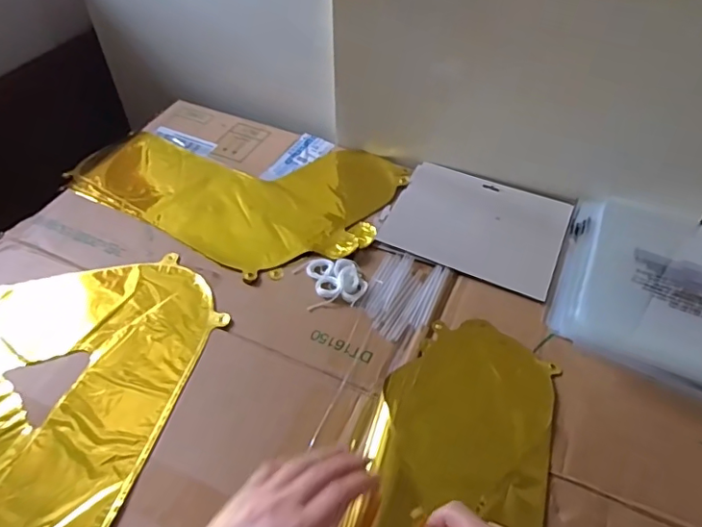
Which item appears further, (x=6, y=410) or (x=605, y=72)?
(x=605, y=72)

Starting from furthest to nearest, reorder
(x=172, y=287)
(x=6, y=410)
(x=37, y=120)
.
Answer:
1. (x=37, y=120)
2. (x=172, y=287)
3. (x=6, y=410)

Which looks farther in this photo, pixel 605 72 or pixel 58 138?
pixel 58 138

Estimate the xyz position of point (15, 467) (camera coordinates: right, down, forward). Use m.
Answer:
(-0.279, 0.170, 0.449)

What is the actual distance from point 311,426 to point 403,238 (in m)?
0.245

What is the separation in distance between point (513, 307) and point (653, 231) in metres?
0.213

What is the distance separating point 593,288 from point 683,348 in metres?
0.097

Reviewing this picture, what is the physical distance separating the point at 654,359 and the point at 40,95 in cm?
113.1

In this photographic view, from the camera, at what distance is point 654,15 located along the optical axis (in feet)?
1.949

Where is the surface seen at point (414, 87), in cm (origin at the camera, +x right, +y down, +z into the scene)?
(7.9, -21.8, 66.5)

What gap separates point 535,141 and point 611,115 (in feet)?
0.296

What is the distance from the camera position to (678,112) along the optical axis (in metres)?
0.619

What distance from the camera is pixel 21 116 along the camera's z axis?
104.4cm

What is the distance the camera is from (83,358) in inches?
20.21

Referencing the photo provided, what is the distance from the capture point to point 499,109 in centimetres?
67.8

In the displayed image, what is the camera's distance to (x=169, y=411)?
1.573 feet

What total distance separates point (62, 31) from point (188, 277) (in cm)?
81.4

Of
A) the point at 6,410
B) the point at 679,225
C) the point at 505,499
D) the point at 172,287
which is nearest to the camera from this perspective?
the point at 505,499

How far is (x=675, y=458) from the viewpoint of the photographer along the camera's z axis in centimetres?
45.7

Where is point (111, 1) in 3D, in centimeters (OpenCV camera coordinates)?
(-41.0, -44.8, 92.1)

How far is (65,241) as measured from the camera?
24.45 inches

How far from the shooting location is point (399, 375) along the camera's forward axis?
500 mm

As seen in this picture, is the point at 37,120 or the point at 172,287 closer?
the point at 172,287
